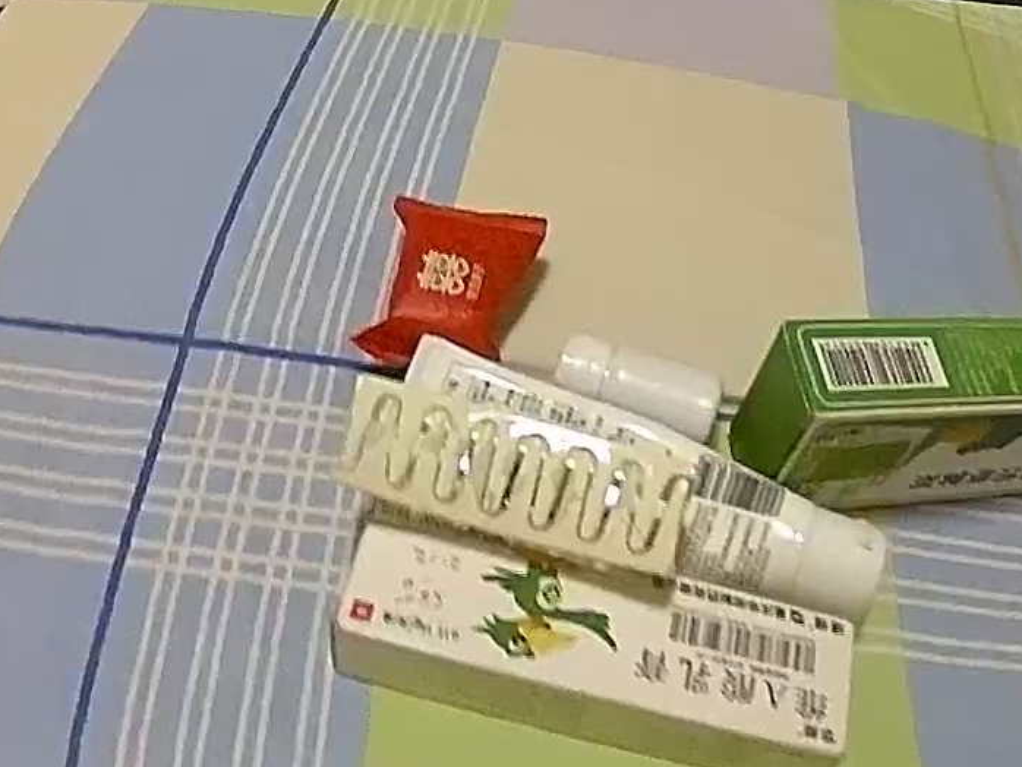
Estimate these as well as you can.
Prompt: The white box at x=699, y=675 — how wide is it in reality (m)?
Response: Approximately 0.041 metres.

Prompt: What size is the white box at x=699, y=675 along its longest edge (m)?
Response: It's 0.127 metres long.

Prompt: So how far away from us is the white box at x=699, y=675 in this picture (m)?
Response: Its depth is about 0.261 metres.

